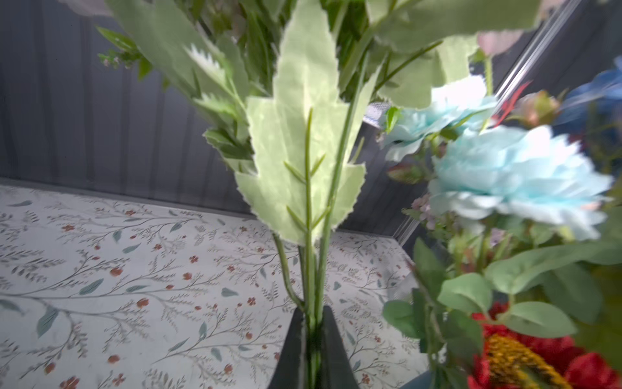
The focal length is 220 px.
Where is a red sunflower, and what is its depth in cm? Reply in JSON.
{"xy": [519, 358], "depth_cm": 14.0}
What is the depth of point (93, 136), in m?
0.443
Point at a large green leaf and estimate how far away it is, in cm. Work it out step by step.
Position in the image: (273, 189)
Edges: (247, 109), (342, 130)
Apparent size = √((342 - 247)² + (130 - 109)²) = 97 px
Actual size ≈ 3.0 cm
Depth = focal length · actual size / apparent size = 220 · 3.0 / 97 = 6.8 cm
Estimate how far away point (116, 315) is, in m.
0.317
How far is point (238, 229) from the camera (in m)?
0.559
